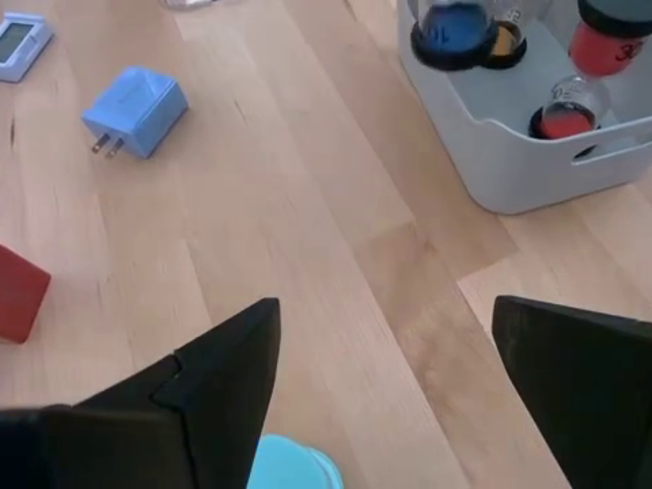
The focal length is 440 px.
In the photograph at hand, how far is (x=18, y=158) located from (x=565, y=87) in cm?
38.9

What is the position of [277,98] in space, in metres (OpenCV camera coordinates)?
(-0.036, -0.112, 0.341)

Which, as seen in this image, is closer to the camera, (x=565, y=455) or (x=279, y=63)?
(x=565, y=455)

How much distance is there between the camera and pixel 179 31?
1.271 feet

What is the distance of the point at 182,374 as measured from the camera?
0.07 meters

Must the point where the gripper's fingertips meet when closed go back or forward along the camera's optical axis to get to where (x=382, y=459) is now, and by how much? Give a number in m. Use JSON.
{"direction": "forward", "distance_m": 0.112}

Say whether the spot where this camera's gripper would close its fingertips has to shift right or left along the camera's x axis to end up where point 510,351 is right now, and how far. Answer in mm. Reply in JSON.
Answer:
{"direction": "right", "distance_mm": 24}

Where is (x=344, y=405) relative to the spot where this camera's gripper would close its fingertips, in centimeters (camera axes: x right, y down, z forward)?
(-0.7, 6.7, 12.6)

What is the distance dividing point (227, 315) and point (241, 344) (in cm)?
18.9

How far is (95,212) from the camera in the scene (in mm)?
307

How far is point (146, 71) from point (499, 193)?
25.8cm

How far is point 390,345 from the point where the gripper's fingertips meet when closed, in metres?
0.14

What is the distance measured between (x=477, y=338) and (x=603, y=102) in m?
0.18

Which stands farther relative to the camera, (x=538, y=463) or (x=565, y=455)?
(x=538, y=463)

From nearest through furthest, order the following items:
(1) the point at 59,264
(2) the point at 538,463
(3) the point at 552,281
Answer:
(2) the point at 538,463
(3) the point at 552,281
(1) the point at 59,264

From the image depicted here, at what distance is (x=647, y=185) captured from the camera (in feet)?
0.91

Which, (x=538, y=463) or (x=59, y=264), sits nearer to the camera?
(x=538, y=463)

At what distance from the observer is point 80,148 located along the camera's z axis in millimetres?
335

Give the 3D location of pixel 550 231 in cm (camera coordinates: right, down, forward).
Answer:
(14.1, -0.8, 26.9)

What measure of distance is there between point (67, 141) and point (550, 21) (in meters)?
0.39

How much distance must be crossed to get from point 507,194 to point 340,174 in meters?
0.11

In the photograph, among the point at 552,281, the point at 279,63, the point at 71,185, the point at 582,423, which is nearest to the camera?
the point at 582,423

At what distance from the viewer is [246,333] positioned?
0.279 feet

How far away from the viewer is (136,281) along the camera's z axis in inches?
11.03

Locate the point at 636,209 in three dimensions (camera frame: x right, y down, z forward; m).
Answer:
(0.199, -0.022, 0.270)

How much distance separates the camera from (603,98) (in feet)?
0.90

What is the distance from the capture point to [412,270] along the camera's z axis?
0.872 feet
